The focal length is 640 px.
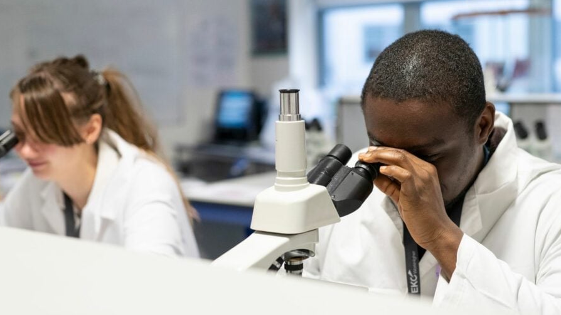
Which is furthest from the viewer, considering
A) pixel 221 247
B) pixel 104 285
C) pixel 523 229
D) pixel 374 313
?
pixel 221 247

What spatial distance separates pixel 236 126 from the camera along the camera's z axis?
5402 millimetres

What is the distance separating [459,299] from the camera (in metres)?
0.95

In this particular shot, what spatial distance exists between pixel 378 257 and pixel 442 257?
0.24 metres

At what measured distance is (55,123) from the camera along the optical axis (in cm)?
178

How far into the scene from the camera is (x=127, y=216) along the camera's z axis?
171cm

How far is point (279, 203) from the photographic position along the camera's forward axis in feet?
2.17

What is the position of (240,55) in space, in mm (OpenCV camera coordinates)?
(-368, -946, 5966)

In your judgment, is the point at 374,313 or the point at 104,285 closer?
the point at 374,313

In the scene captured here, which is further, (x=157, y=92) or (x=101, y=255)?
(x=157, y=92)

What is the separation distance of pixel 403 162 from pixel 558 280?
0.32 metres

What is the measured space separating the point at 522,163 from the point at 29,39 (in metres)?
3.93

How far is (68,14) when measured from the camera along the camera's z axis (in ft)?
15.1

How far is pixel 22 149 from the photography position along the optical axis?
5.77 feet

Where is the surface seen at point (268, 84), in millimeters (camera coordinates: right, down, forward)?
(-107, -672, 5952)

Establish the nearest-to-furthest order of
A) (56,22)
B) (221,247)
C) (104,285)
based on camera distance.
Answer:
(104,285), (221,247), (56,22)

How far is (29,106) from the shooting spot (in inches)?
68.7

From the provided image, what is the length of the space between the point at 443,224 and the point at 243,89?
5.04 m

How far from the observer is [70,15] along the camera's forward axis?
4607 mm

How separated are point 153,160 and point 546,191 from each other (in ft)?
3.72

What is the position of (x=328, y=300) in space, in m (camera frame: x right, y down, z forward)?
(0.03, 0.08, 0.37)
